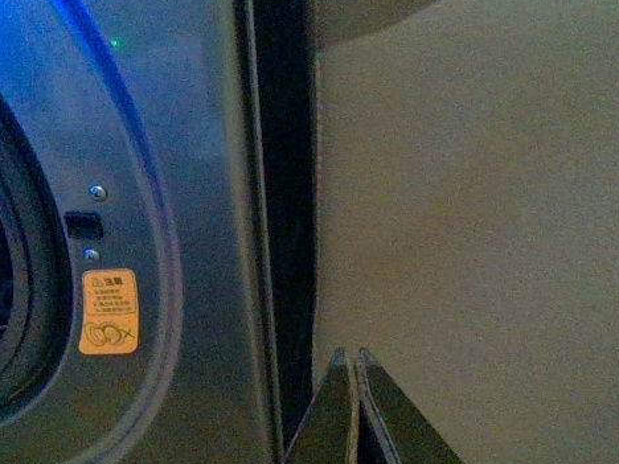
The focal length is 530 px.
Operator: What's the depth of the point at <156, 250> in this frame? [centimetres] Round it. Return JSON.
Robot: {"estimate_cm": 27}
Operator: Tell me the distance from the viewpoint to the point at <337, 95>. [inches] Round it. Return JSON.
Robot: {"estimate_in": 10}
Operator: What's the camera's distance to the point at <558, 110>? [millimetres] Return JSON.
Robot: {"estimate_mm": 241}
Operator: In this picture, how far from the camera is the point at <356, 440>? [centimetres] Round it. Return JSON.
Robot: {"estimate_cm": 8}
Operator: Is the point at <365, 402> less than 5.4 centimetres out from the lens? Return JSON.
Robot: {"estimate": false}
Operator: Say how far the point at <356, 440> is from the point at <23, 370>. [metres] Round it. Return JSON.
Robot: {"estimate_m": 0.32}
